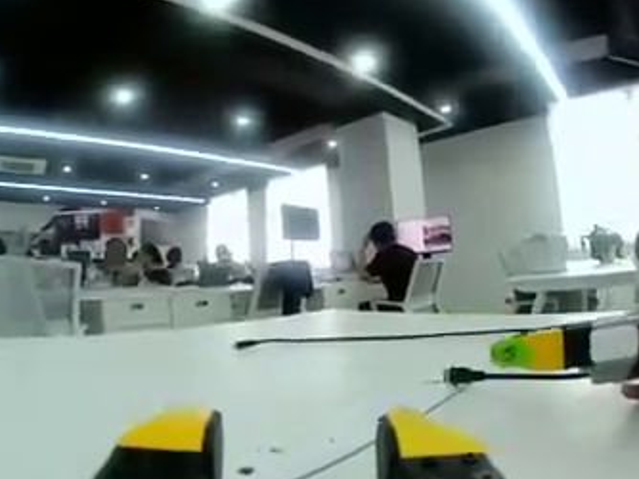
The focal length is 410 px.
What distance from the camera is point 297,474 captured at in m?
0.216

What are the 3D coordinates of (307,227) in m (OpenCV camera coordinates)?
(-0.135, -0.136, 4.441)

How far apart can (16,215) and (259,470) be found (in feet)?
22.682

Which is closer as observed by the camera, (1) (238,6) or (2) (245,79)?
(1) (238,6)

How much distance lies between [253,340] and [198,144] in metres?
5.428

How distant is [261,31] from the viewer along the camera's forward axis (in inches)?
108.77

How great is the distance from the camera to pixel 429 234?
162.25 inches

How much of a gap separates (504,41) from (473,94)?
107.1 centimetres

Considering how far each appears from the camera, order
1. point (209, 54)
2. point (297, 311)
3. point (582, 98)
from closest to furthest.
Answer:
1. point (297, 311)
2. point (209, 54)
3. point (582, 98)

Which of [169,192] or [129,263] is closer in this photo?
[129,263]

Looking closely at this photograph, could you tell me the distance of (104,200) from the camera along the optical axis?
592.2 cm

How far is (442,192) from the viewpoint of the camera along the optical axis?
5.634m

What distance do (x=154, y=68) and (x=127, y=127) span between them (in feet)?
4.658

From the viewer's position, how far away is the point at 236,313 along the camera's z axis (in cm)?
253.7

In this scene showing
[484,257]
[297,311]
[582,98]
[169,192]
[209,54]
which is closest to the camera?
[297,311]

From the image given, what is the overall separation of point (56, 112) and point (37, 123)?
426 millimetres

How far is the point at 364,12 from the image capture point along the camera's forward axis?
302.0 centimetres

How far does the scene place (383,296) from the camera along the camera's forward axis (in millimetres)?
3424

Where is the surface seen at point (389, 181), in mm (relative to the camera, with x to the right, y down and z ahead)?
(776, -638, 4383)

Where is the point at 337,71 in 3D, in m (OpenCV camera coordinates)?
(0.215, -1.787, 4.064)

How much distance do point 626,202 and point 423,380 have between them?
15.761 feet

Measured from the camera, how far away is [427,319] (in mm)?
871

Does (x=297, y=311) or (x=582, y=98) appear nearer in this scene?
(x=297, y=311)
